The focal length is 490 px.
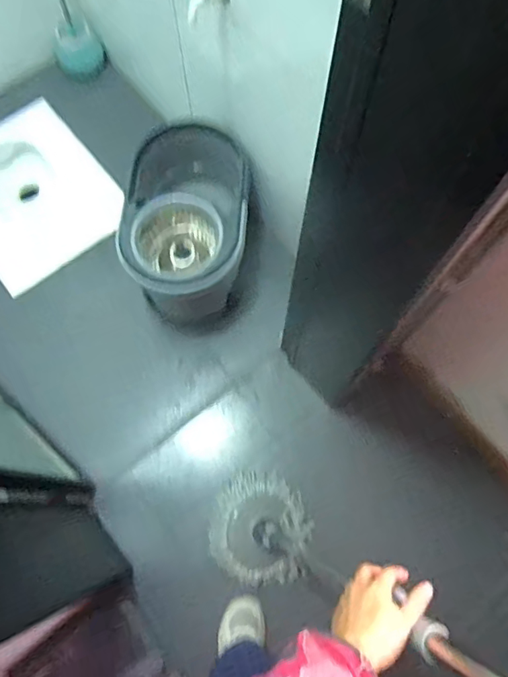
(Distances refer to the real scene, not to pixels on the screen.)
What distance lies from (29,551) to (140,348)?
1.818ft

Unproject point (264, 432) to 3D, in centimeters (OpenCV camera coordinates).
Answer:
(2.7, 24.5, 128.1)

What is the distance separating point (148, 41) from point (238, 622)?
1.723m

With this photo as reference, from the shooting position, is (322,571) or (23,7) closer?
(322,571)

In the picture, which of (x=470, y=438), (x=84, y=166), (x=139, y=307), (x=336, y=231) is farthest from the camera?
(x=84, y=166)

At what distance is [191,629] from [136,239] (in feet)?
2.897

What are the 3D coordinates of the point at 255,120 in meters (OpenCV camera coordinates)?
(0.002, -0.516, 1.170)

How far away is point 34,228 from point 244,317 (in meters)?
0.988

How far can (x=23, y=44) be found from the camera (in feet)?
5.211

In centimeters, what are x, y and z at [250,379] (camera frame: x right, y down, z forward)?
(-0.8, 10.8, 131.0)

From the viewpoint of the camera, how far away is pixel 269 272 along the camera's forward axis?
52.48 inches

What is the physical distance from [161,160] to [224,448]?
751 millimetres

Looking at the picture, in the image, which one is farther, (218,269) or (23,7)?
(23,7)

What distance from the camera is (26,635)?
1011 millimetres

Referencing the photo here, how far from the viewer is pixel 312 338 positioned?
1.252 metres

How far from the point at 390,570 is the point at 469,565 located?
0.861m

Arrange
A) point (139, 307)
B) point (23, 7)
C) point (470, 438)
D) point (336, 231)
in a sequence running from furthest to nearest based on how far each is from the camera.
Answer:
point (23, 7) > point (139, 307) > point (470, 438) > point (336, 231)

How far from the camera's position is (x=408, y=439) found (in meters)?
1.261

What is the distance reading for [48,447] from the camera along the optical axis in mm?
1237

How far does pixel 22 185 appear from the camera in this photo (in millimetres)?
1751

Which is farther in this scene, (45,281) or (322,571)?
(45,281)

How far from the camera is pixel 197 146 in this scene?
125.1 cm

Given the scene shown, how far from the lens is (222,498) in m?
1.158
